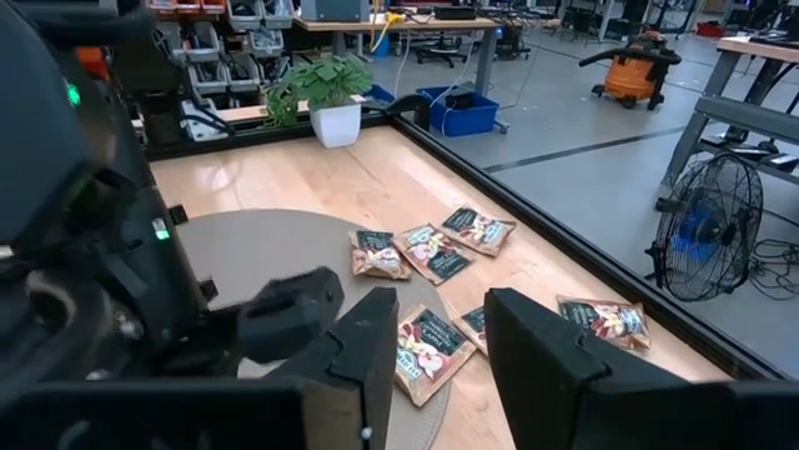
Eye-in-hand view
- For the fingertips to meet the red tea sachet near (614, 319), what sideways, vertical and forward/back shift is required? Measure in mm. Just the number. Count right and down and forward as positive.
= +184, +153, +219
